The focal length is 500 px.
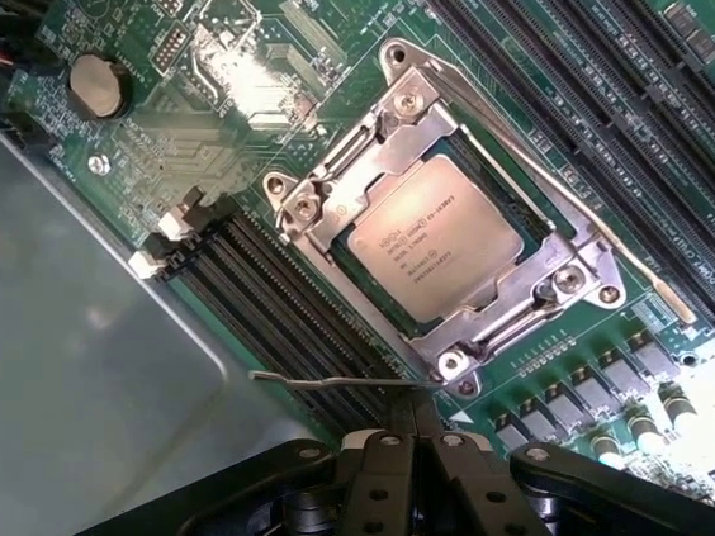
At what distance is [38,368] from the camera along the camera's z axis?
0.143 metres

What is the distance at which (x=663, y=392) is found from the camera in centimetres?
15.3

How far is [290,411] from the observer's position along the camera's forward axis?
0.196 metres

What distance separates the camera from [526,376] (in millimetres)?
164

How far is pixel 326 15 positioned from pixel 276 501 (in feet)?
0.417

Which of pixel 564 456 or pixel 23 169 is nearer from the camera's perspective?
pixel 564 456

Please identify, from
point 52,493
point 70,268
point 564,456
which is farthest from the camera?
point 70,268

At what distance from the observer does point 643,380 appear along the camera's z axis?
150 mm

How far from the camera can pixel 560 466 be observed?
0.097m

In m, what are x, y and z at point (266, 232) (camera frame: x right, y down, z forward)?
(-0.031, -0.012, 0.174)

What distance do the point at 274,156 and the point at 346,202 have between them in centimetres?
3.0

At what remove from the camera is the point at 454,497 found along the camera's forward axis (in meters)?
0.089

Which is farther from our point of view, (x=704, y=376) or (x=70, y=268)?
(x=70, y=268)

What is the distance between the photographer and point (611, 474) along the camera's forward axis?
0.307 feet

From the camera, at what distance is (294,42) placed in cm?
14.9

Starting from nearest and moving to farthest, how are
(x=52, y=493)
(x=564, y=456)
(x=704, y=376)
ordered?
1. (x=564, y=456)
2. (x=52, y=493)
3. (x=704, y=376)

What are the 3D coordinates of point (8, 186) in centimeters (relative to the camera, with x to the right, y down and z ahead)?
(-12.0, -2.8, 17.2)

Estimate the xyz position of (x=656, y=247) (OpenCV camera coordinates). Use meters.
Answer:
(0.083, -0.006, 0.137)

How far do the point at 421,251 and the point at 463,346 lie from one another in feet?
0.117

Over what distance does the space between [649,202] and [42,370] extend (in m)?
0.177

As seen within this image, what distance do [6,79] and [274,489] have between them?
0.192 m

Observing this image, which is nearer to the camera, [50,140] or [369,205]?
[369,205]

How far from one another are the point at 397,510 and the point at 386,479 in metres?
0.010
